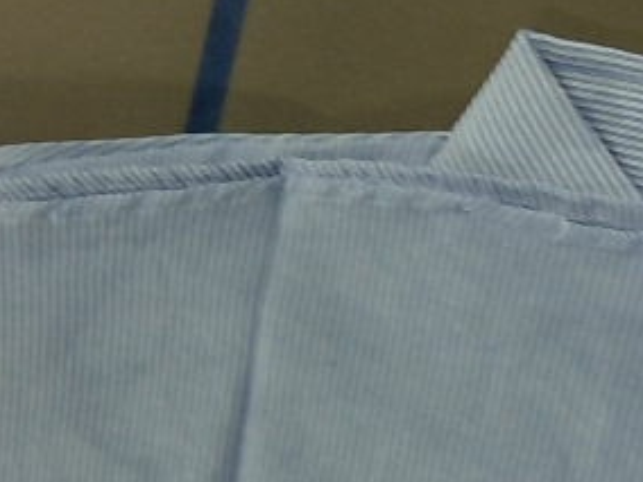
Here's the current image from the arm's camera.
**For this image, determine the depth of the spot at pixel (485, 281). I need it in cm. Digits only.**
27.7

**Are the camera and the spot at pixel (487, 349) separated by more than 16 cm?**
Yes.

**Between the spot at pixel (28, 372) and the spot at pixel (338, 62), what's the distance? I need it in cm. Digits only.**
12.8

**How far does the camera sit from the spot at pixel (32, 403)? I need it in cm. Digits only.**
32.5

**Guess how far the spot at pixel (259, 422) is from the lens. I need it in cm. Digits only.**
30.8

